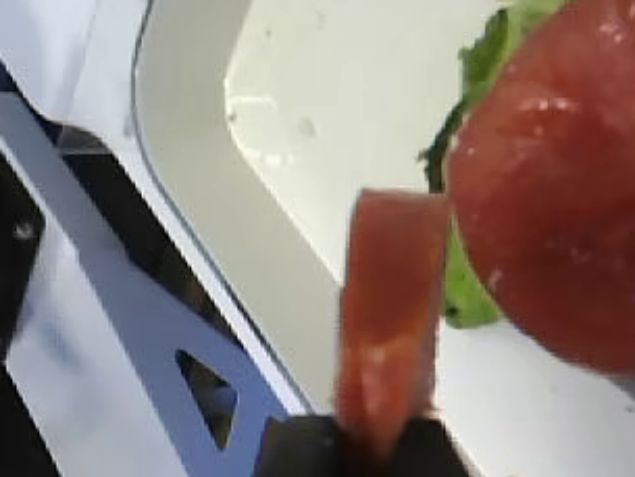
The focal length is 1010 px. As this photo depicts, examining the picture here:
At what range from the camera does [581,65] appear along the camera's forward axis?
159 mm

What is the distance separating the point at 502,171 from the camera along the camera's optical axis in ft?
0.563

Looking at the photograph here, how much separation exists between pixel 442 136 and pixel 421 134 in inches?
1.04

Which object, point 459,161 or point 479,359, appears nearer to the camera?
point 459,161

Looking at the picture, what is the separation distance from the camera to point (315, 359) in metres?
0.248

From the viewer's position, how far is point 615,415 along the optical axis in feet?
0.663

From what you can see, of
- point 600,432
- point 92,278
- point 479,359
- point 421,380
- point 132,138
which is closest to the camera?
point 421,380

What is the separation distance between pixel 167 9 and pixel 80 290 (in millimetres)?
210

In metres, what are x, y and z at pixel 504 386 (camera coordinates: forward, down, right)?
(0.224, 0.033, 0.042)

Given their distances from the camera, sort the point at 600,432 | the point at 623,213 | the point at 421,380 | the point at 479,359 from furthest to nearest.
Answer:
the point at 479,359 → the point at 600,432 → the point at 623,213 → the point at 421,380

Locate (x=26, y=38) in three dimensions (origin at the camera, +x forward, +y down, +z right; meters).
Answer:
(0.388, -0.075, -0.109)

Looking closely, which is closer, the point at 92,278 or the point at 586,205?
the point at 586,205

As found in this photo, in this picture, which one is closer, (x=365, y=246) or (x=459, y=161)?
(x=365, y=246)

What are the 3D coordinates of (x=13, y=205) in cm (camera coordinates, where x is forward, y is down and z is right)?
(45.9, -1.5, -13.4)

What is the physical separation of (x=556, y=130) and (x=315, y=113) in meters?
0.106

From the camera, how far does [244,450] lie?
516mm

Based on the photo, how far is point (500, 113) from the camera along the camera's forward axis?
171 mm

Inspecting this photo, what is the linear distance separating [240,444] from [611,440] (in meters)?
0.331

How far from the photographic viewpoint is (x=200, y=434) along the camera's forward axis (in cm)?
49.4

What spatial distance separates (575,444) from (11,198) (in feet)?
1.046

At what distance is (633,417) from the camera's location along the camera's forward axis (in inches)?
7.82

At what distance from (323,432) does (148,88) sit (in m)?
0.184

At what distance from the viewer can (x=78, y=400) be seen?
0.495 metres
